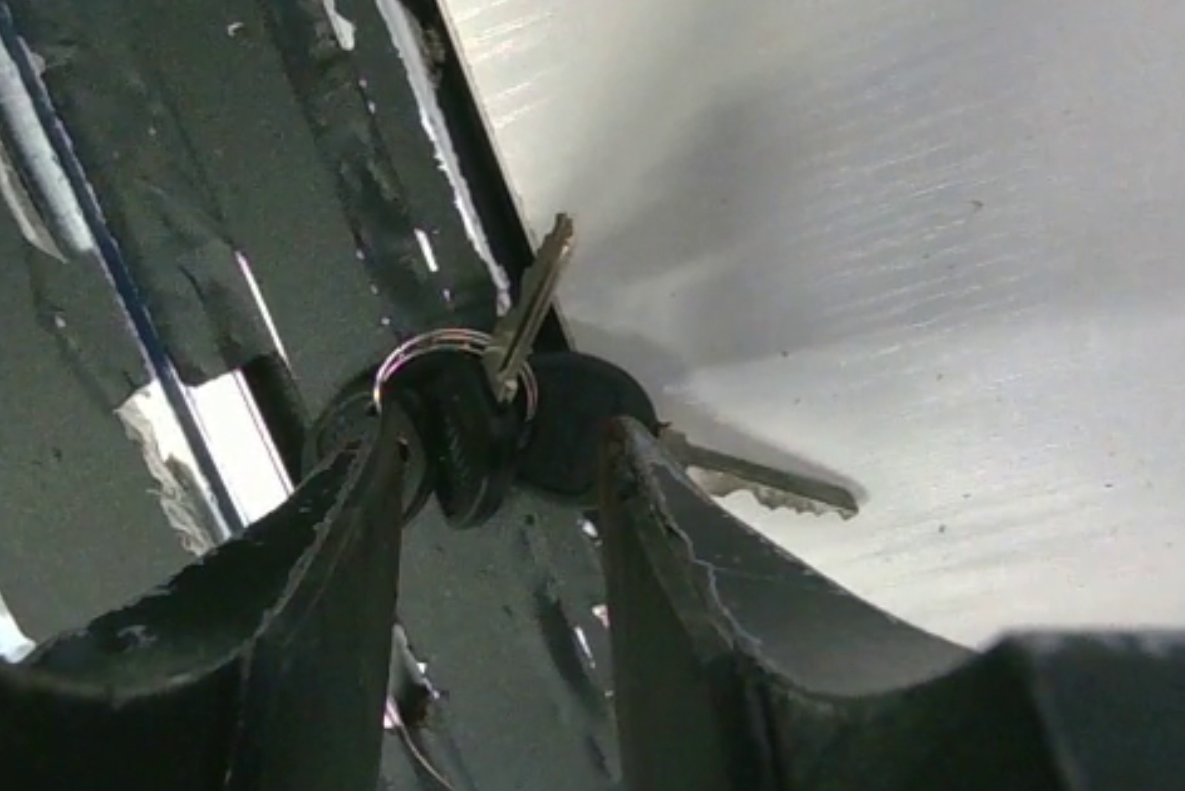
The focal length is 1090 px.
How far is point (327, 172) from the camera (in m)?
0.161
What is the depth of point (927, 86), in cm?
13.8
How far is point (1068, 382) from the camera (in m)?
0.145
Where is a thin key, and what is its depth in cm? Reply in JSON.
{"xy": [518, 325], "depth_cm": 15.9}
